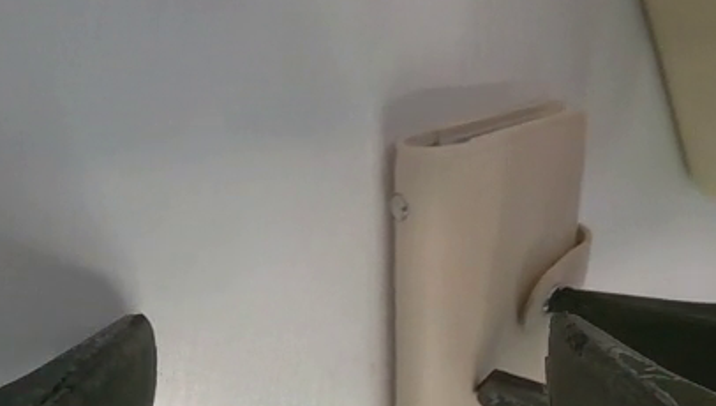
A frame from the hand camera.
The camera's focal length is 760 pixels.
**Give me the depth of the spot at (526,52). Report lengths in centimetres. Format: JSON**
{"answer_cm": 22.3}

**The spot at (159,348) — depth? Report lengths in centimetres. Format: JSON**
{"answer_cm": 15.6}

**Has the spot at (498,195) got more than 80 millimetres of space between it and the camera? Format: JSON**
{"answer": true}

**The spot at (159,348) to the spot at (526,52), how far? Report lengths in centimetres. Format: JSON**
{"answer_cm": 13.5}

